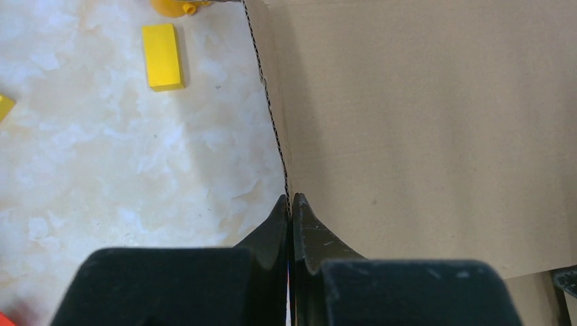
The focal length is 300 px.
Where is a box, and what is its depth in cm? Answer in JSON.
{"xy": [422, 121], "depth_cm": 20.5}
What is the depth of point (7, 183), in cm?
21.8
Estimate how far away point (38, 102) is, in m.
0.226
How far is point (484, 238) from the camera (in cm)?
20.8
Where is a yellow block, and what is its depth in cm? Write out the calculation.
Position in the image: (164, 47)
Opposite edges: (157, 24), (166, 90)
Span in the image = sqrt((166 - 157)^2 + (90 - 24)^2) = 67 px
Real span: about 5.2 cm
Distance from the camera = focal length * real span / span in the image = 300 * 5.2 / 67 = 23.3 cm
